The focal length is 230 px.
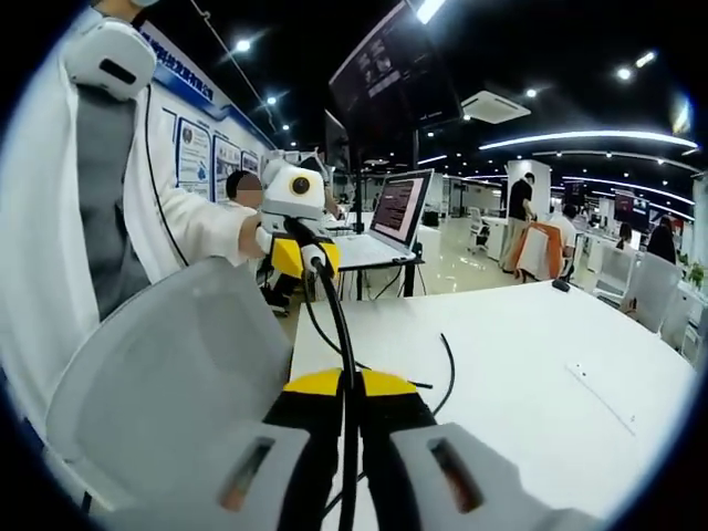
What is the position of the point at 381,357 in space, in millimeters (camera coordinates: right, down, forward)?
(56, 183, 440)

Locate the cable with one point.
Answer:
(343, 343)

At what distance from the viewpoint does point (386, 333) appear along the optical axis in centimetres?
52.2

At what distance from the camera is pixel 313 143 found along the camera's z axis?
4291 mm

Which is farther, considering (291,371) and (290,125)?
(290,125)

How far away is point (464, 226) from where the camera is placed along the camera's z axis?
4.899 metres

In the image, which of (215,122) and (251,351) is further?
(215,122)

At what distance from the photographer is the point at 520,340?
44.4 cm

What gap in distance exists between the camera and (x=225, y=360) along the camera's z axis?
0.921 feet

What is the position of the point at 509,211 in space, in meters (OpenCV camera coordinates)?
(2.380, -0.833, 2.909)

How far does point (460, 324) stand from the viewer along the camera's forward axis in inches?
21.40

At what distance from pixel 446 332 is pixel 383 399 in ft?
1.634

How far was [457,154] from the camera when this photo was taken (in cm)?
458.4

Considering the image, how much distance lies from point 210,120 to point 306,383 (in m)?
3.039

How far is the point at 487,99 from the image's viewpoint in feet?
6.495

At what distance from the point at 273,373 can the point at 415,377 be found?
0.838 feet

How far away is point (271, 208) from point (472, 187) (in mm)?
5739

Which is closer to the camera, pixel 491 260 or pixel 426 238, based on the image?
pixel 426 238
